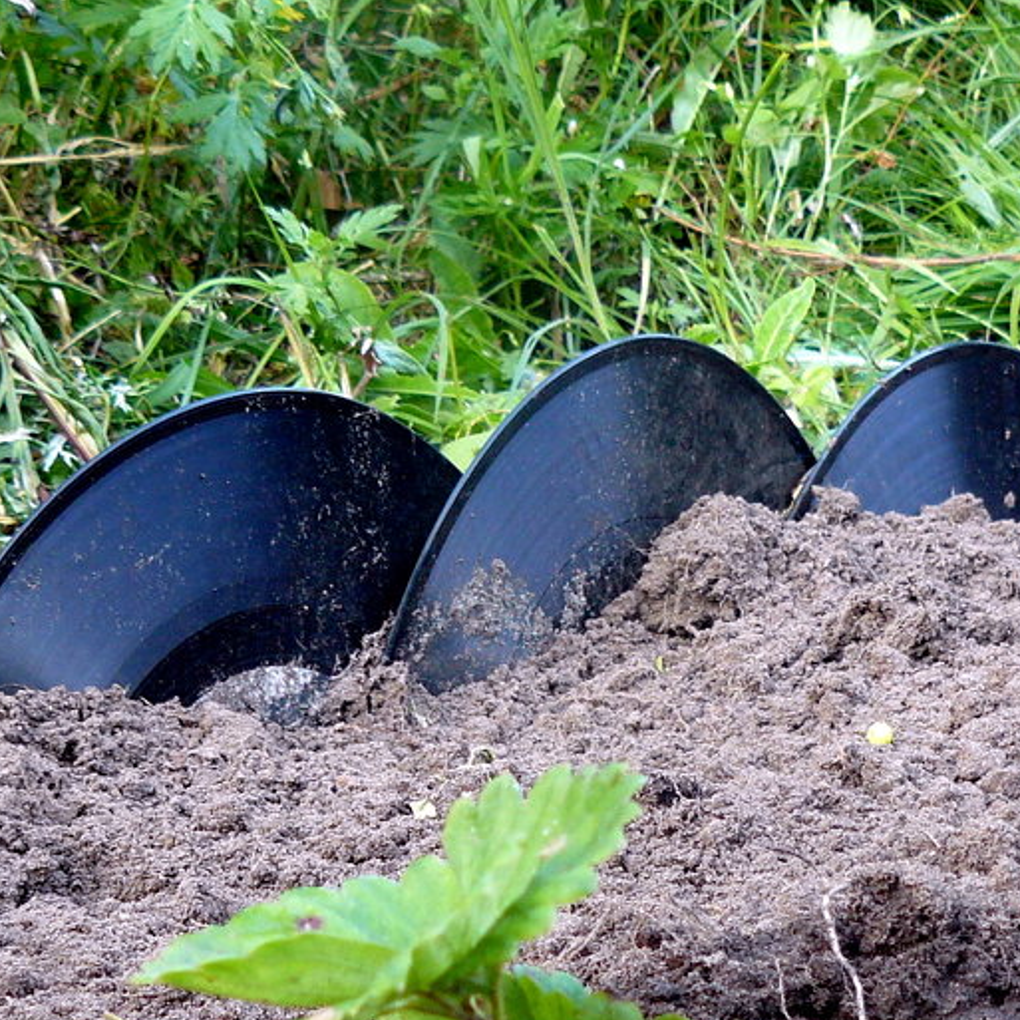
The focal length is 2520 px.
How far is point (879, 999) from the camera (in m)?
0.98
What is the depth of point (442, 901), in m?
0.63
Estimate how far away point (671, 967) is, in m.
1.02
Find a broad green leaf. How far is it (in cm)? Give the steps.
Location: (416, 905)
Endpoints: (144, 983), (633, 812)
Size in the image = √((633 − 144)² + (983 − 812)²) = 518 px
Real size ≈ 12.8 cm
Depth = focal length × real size / size in the image = 2520 × 12.8 / 518 = 62.3 cm
